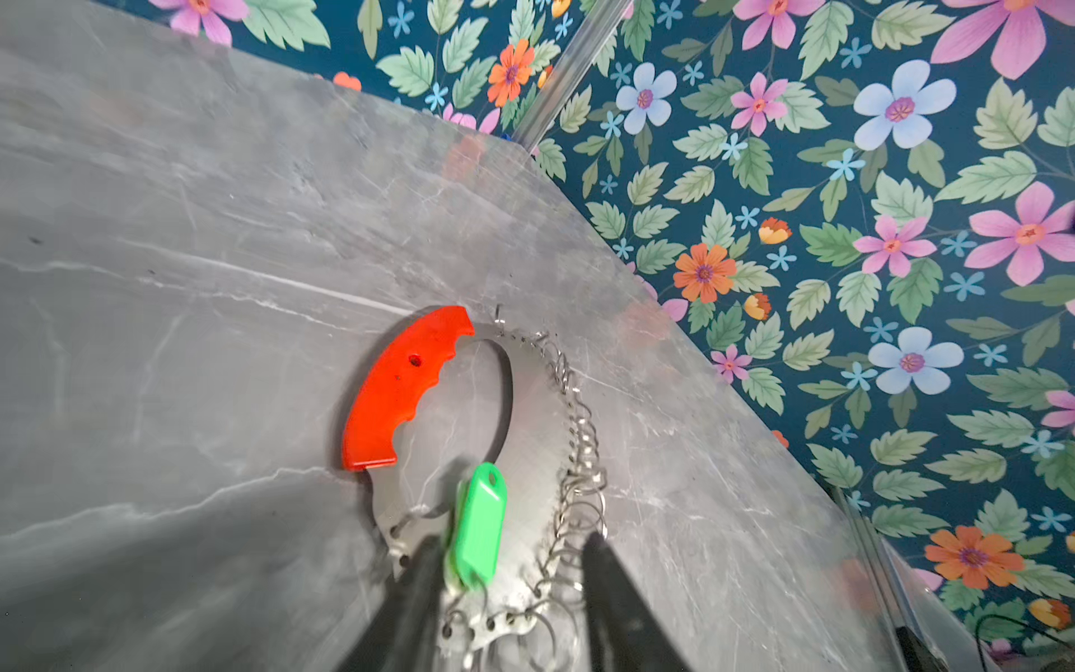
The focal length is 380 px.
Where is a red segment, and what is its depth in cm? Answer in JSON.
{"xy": [407, 390], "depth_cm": 17.7}
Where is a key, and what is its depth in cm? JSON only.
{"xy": [480, 530], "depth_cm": 15.2}
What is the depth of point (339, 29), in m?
0.347
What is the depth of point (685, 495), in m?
0.289
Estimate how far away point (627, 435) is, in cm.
28.9
